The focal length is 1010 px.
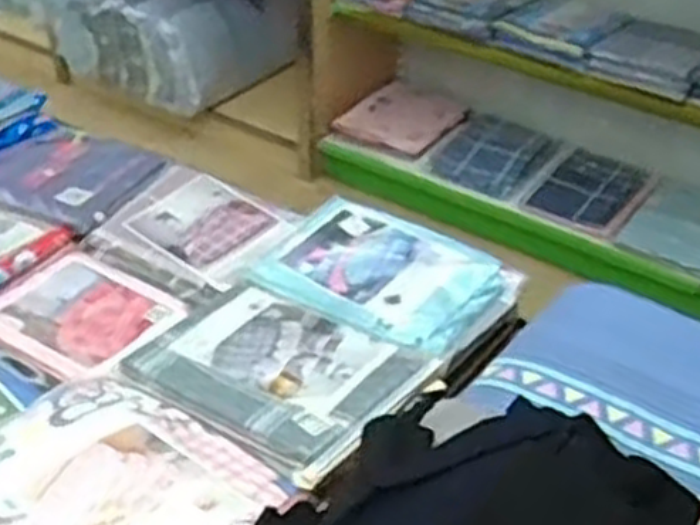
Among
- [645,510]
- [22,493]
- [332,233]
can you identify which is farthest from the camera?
[332,233]

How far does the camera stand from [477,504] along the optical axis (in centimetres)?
117.9

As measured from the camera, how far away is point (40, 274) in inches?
76.10

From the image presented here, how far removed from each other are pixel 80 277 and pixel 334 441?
744 mm

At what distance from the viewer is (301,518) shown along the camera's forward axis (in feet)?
4.311

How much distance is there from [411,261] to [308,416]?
0.466 m

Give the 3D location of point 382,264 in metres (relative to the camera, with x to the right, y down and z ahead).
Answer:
(0.060, 0.004, 1.836)

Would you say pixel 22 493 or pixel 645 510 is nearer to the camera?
pixel 645 510

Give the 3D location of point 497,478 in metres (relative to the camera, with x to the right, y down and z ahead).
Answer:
(0.178, 0.262, 1.198)

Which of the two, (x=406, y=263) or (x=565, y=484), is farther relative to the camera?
(x=406, y=263)

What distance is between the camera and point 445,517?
46.15 inches

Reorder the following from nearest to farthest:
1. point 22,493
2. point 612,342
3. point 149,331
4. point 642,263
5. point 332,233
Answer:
point 22,493 < point 612,342 < point 149,331 < point 332,233 < point 642,263

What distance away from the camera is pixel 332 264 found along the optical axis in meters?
1.864

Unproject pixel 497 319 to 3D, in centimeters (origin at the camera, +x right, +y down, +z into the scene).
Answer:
(26.4, 10.3, 178.5)

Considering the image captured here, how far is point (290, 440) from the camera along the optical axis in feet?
4.671

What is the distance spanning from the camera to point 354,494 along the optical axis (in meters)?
1.171

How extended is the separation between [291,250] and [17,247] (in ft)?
1.788

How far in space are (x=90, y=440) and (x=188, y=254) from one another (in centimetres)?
68.3

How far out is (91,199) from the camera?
6.962 feet

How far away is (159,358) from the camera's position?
1562 mm

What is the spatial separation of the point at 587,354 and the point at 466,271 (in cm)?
30.2

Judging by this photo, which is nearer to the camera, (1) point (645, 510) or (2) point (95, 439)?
(1) point (645, 510)

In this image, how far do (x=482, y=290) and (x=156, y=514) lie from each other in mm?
759
